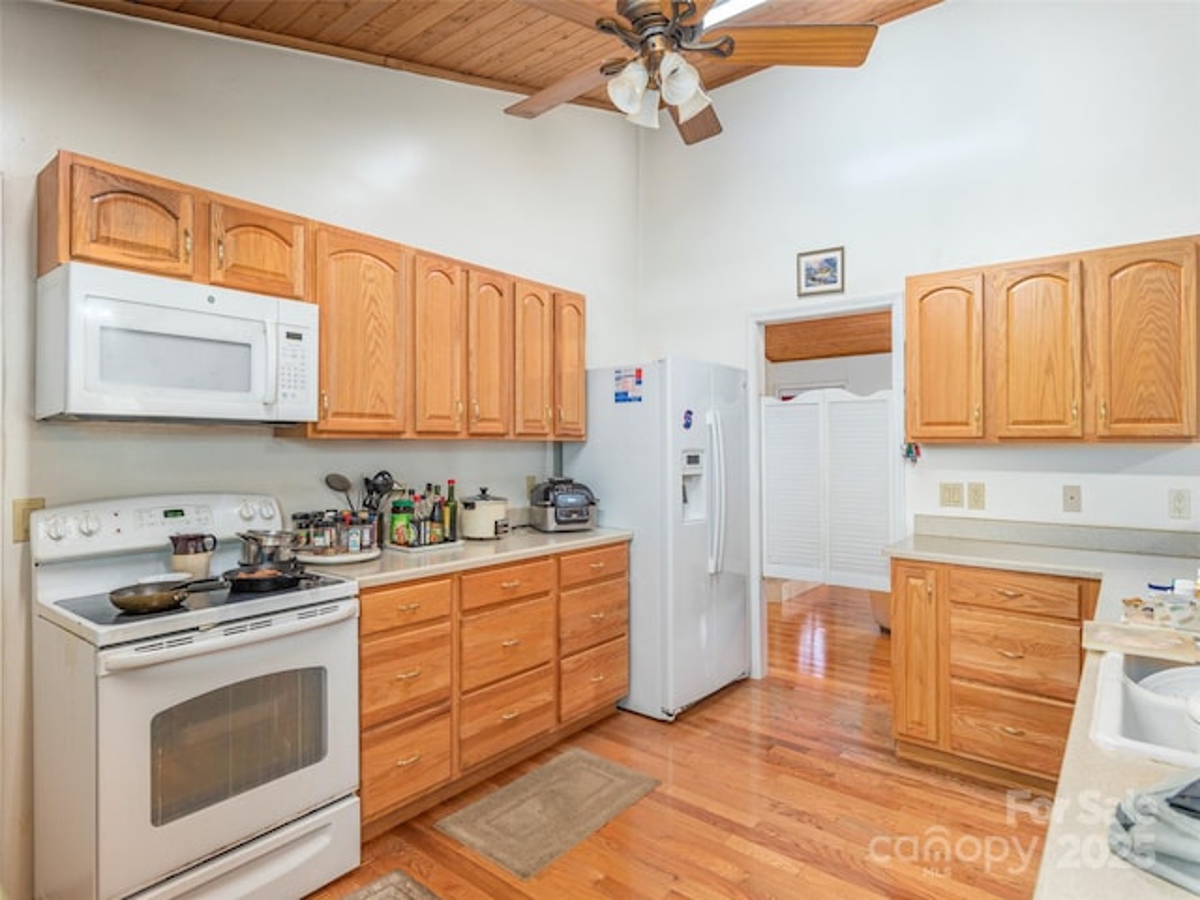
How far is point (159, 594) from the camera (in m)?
1.750
